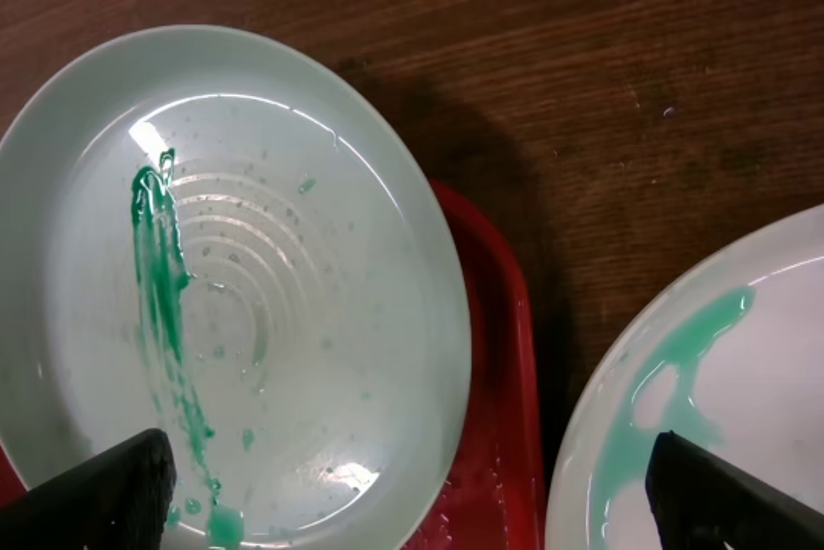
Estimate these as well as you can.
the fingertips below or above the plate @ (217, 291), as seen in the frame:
Below
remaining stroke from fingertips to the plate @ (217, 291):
0.08 m
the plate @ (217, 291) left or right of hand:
Left
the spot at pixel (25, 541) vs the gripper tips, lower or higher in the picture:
Lower
